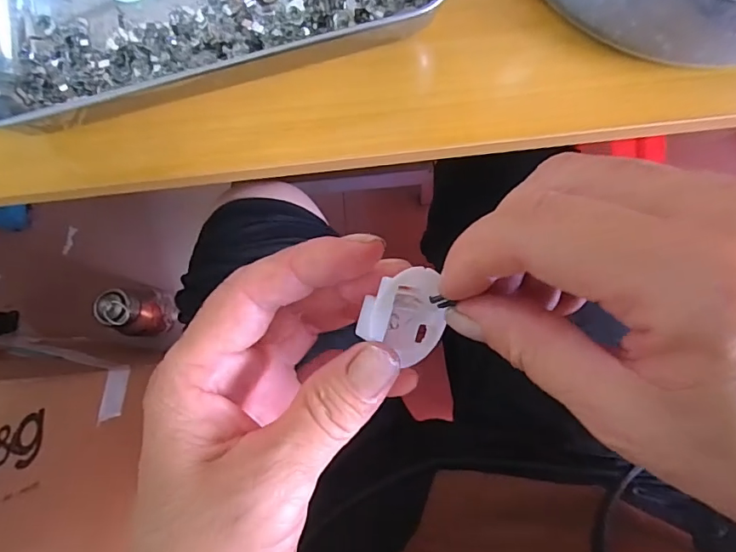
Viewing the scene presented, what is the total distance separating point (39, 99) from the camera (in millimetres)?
265

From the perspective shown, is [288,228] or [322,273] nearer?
[322,273]

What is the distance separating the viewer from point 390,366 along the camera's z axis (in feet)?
0.475

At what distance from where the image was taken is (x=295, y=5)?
261 mm

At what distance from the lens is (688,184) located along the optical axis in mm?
110

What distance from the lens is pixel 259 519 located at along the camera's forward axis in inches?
5.11

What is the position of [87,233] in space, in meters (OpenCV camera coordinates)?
(-0.461, -0.070, 0.798)

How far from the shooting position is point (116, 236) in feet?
2.632

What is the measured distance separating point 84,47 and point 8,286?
711 mm

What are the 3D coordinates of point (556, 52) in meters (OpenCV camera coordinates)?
(0.104, -0.125, 0.276)

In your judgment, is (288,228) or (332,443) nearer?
(332,443)

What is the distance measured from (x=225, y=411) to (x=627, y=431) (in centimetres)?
10.9

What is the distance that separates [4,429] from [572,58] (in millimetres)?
483

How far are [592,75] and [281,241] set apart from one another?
227mm

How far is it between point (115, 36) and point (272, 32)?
91mm

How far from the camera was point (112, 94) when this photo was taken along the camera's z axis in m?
0.228

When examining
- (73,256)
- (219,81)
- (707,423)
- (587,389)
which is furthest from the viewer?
(73,256)

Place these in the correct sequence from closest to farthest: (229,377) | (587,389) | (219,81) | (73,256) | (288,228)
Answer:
(587,389) → (229,377) → (219,81) → (288,228) → (73,256)

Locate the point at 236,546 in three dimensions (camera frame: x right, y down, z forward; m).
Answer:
(-0.034, 0.070, 0.129)

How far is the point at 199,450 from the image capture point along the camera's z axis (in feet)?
0.462

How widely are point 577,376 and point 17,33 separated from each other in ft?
1.040

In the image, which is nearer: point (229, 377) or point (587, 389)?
point (587, 389)

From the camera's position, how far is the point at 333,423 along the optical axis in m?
0.143
